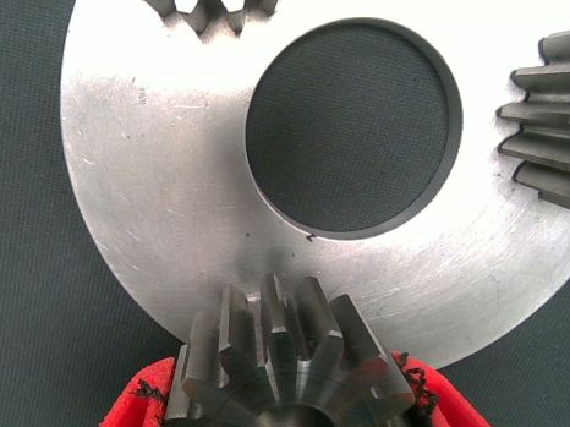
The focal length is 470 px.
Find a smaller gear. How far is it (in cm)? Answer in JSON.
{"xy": [290, 401], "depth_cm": 7.5}
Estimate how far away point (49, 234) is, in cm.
12.5
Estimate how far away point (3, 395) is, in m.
0.14
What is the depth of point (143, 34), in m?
0.10
